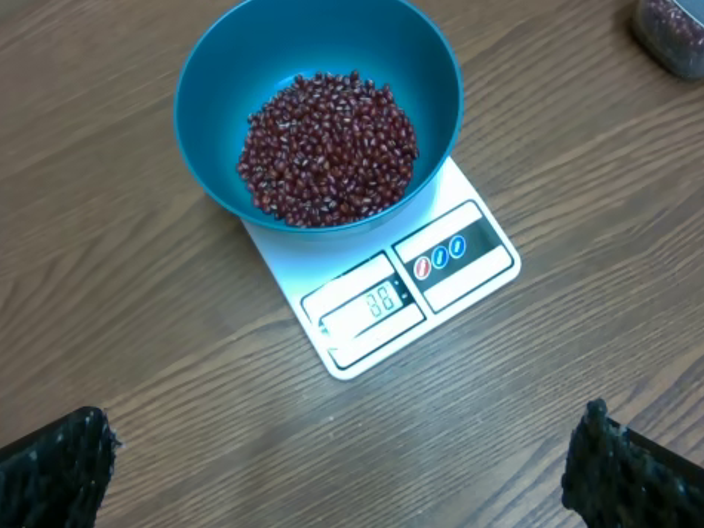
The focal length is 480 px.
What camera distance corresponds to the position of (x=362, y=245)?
0.332 metres

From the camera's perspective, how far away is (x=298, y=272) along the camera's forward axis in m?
0.330

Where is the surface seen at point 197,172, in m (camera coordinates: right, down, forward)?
(-0.086, -0.051, 0.269)

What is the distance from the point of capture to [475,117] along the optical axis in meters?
0.383

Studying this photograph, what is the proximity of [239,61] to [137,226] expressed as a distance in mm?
149

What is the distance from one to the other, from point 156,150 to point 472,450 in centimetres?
32.8

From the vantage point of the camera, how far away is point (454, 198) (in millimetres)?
340

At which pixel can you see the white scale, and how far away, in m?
(466, 264), 0.331 m

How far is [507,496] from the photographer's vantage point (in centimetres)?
30.3

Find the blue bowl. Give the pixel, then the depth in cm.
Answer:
(211, 107), 30.9 cm

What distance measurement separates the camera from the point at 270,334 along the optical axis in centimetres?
34.0

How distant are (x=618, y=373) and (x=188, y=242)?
31.8 centimetres

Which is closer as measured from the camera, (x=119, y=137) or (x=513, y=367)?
(x=513, y=367)

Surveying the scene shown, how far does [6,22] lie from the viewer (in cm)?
43.8

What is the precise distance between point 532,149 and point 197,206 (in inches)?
10.35

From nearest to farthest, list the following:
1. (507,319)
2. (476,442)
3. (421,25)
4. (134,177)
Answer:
(421,25), (476,442), (507,319), (134,177)

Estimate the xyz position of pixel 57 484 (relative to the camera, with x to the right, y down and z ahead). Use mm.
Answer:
(-49, 36, 78)

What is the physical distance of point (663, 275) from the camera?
1.115 ft

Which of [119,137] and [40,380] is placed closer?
[40,380]
